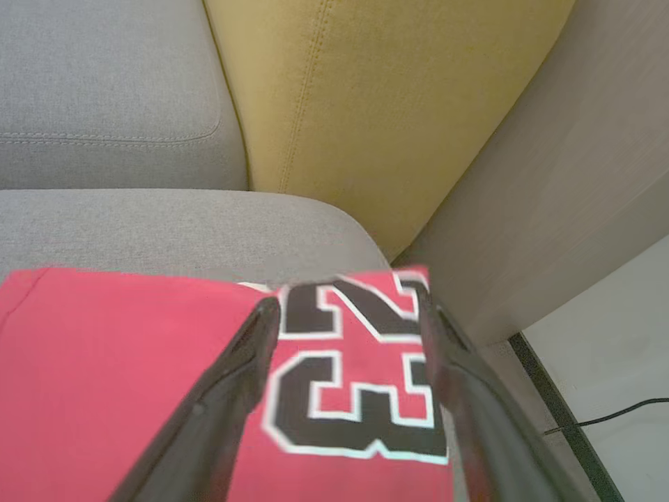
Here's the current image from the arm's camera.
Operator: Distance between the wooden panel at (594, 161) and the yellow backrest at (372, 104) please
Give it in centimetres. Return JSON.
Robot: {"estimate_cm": 26.5}
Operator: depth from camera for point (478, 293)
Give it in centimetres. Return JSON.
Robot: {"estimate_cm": 56.7}
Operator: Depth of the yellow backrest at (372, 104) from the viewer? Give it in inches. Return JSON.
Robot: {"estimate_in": 14.2}
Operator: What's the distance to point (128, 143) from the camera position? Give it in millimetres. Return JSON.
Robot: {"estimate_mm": 377}
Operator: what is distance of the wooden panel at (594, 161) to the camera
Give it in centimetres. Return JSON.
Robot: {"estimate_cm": 38.8}
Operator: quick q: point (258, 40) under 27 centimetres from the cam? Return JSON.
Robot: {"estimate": false}
